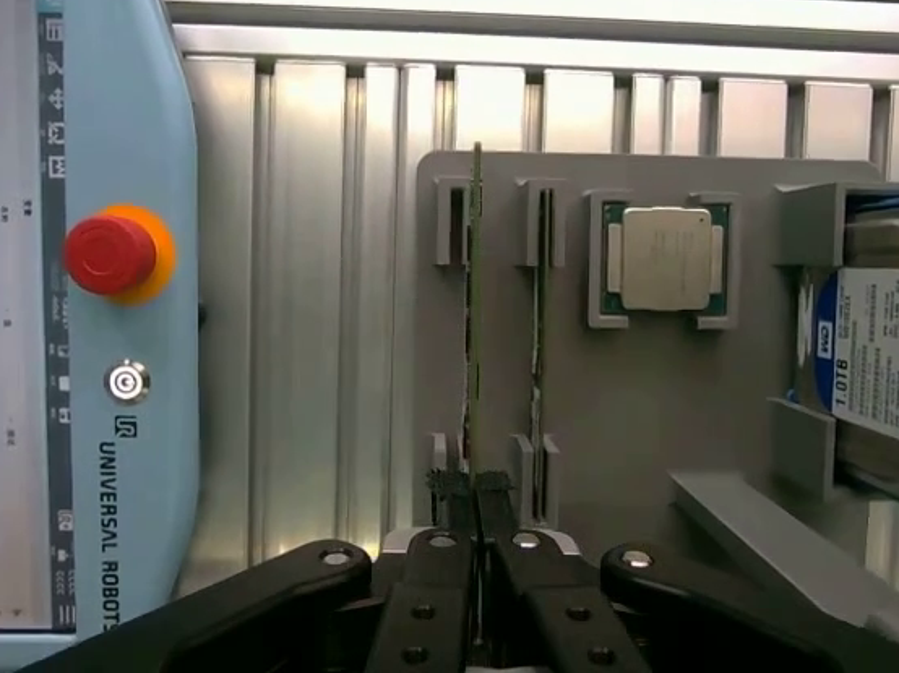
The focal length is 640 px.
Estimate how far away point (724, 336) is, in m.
0.28
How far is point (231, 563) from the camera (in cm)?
28.8
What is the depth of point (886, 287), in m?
0.23
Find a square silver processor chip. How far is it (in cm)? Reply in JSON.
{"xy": [666, 242], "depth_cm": 26.7}
